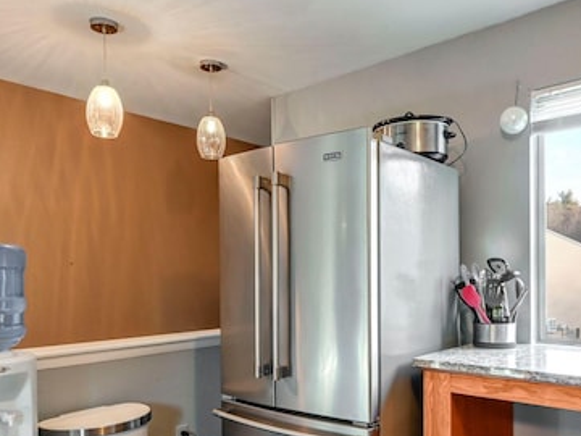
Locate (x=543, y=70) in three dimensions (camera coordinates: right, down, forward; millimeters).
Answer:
(1198, -691, 2470)

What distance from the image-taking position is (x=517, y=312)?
239cm

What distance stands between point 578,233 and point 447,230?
0.62 m

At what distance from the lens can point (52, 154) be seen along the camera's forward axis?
3676mm

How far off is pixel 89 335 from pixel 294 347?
2139 mm

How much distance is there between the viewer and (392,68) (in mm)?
3086

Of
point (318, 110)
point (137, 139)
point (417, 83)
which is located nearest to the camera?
point (417, 83)

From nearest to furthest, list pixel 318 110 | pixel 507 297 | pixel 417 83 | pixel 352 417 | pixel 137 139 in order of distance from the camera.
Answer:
1. pixel 352 417
2. pixel 507 297
3. pixel 417 83
4. pixel 318 110
5. pixel 137 139

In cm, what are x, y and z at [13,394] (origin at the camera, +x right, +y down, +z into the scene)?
(-102, 66, 197)

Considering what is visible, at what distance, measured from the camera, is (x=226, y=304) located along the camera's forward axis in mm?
2418

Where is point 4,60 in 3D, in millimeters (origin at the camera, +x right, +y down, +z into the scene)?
(-1604, -867, 3226)

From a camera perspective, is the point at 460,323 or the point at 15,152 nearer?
the point at 460,323

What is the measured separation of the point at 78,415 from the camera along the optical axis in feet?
7.48

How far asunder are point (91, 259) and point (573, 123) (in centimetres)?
314

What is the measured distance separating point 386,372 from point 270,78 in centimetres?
213

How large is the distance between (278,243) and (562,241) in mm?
1371

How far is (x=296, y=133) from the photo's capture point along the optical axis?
3.67 m

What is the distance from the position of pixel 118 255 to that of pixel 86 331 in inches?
23.2

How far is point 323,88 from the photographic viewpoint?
137 inches

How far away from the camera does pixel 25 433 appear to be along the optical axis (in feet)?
6.42

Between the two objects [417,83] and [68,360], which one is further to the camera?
[417,83]

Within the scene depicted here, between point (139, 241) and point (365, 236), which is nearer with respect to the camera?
point (365, 236)

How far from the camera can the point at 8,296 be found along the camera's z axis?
224cm
